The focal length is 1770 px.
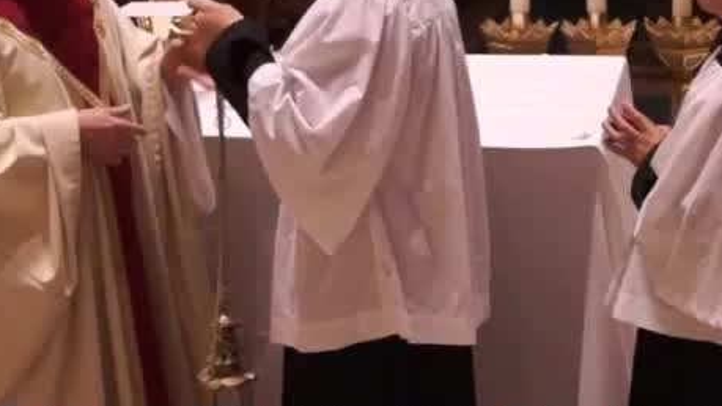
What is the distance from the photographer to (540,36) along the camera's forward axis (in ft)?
15.2

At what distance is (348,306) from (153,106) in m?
0.60

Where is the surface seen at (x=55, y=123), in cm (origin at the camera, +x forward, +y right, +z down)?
(316, -54, -14)

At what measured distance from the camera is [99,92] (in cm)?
339

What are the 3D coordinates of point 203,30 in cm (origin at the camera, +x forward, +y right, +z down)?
(322, -28, -31)

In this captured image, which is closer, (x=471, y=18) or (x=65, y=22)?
(x=65, y=22)

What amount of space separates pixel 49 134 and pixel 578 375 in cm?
128

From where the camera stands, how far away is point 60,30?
3331 millimetres

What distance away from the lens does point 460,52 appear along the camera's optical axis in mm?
3146

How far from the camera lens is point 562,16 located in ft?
38.3

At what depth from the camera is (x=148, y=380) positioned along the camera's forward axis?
11.5 ft

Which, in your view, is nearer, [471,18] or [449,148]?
[449,148]

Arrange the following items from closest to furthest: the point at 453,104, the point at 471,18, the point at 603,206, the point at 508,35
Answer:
the point at 453,104 → the point at 603,206 → the point at 508,35 → the point at 471,18

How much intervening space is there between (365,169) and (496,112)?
35.7 inches

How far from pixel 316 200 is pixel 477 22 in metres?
8.07

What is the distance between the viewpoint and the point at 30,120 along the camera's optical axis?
10.4ft

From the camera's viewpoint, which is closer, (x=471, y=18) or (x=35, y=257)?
(x=35, y=257)

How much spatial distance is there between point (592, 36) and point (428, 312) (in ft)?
5.25

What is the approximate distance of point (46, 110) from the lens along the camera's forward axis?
3.23 metres

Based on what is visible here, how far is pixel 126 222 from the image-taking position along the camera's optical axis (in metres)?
3.43

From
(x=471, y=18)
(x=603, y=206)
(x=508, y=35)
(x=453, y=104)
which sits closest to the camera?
(x=453, y=104)

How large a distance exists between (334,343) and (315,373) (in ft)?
0.40

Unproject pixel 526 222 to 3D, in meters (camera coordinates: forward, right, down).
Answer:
(3.66, 0.34, 0.04)
